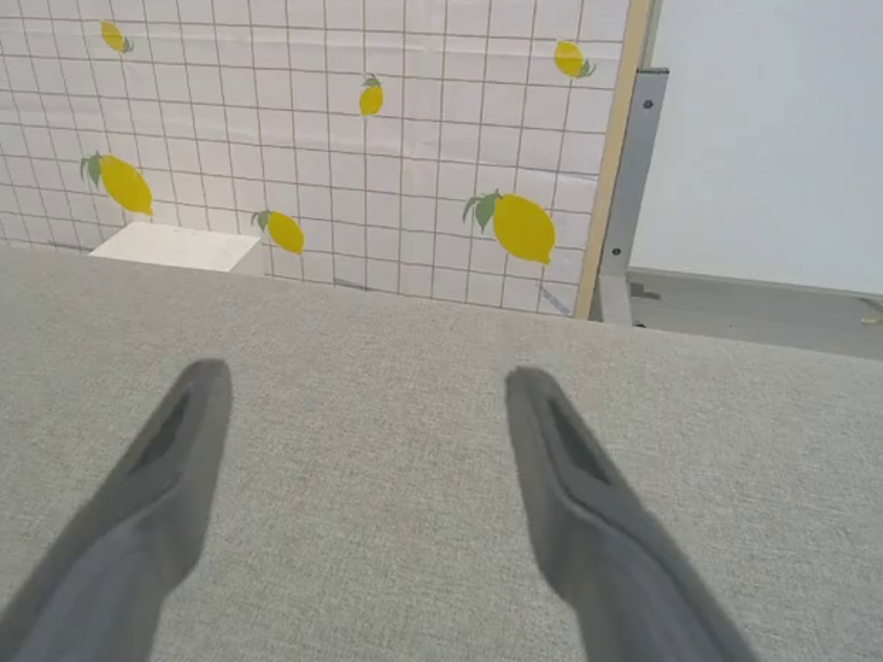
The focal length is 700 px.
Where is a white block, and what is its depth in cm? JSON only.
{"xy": [162, 245], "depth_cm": 104.1}
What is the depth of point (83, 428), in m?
0.331
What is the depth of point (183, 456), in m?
0.089
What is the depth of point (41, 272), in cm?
49.0
